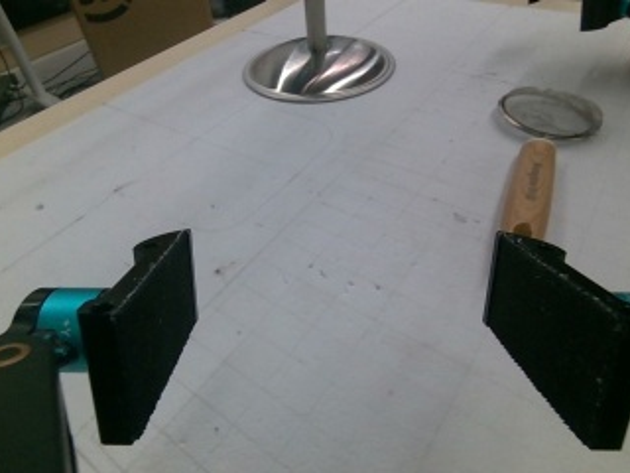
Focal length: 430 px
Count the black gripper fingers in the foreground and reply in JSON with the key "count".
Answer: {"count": 2}
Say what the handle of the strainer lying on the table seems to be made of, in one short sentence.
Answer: It seems to be made of wood.
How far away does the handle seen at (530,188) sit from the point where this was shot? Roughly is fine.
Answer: 0.25m
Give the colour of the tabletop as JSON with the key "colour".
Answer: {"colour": "white"}
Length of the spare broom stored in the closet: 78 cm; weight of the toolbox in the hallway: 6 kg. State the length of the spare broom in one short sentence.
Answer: The spare broom is 78 cm long.
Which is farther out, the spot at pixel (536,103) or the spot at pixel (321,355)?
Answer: the spot at pixel (536,103)
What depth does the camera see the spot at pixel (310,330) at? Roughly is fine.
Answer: 0.21m
